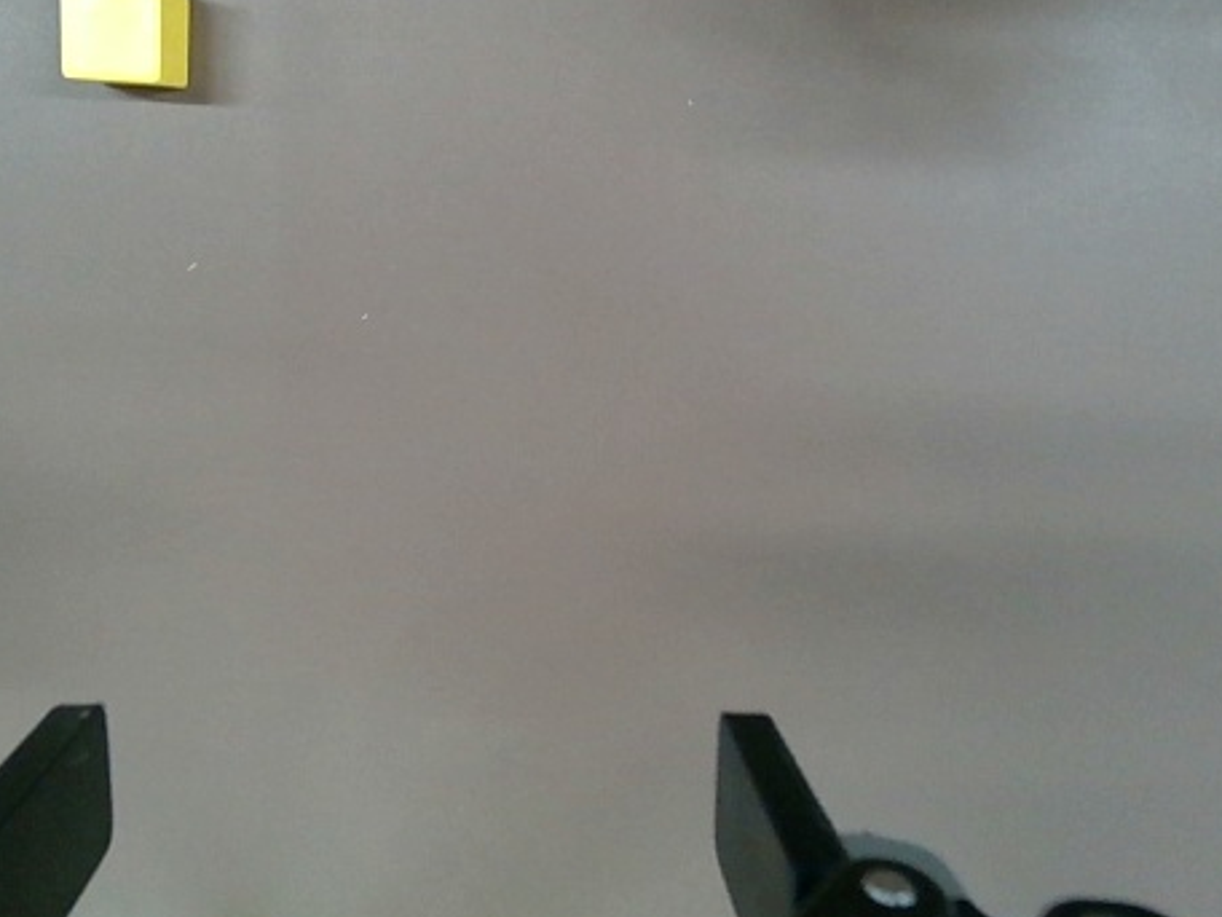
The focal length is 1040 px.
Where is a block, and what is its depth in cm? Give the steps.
Position in the image: (129, 33)
Endpoints: (60, 27), (189, 33)
Span in the image = sqrt((189 - 60)**2 + (33 - 27)**2) = 129 px
Real span ~ 6.3 cm
Depth = focal length * real span / span in the image = 1040 * 6.3 / 129 = 50.8 cm
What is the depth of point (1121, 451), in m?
0.575
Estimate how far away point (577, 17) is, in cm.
54.2
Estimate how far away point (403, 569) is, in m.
0.603
